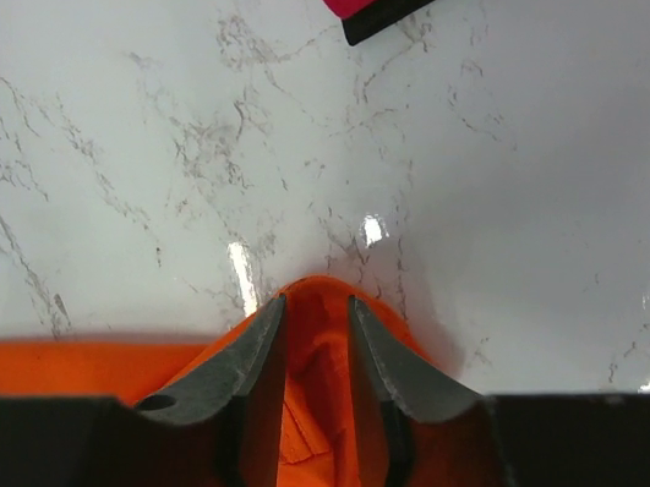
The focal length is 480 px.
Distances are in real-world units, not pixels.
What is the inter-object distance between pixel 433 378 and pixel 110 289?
20.4 centimetres

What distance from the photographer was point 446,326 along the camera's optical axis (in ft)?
0.528

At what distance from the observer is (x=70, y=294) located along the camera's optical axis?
263mm

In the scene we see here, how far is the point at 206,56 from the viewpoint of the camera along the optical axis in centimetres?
18.5

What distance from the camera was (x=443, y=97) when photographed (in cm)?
14.6

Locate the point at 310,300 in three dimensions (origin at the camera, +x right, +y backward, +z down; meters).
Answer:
(-0.005, -0.171, 0.020)

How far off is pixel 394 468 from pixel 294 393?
11.8cm

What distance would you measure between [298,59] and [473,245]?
0.286 feet

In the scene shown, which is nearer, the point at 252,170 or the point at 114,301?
the point at 252,170

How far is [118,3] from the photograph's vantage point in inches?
7.90

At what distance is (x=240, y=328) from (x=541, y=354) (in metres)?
0.109

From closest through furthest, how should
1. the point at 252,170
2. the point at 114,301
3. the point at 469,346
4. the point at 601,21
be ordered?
1. the point at 601,21
2. the point at 469,346
3. the point at 252,170
4. the point at 114,301

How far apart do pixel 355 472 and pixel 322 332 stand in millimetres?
60

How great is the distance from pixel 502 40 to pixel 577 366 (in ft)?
0.323

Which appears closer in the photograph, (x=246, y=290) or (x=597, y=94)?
(x=597, y=94)

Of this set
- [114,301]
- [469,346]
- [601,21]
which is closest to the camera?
[601,21]

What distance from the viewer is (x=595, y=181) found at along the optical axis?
0.430 ft

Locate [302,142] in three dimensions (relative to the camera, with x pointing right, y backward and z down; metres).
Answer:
(-0.008, -0.172, -0.036)

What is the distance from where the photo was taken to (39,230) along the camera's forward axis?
10.41 inches

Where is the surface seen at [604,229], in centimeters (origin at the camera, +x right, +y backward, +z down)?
(7.8, -13.2, -0.4)

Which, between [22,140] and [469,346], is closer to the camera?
[469,346]

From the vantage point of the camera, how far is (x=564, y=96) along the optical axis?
130mm

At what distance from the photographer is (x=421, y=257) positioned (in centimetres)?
16.0
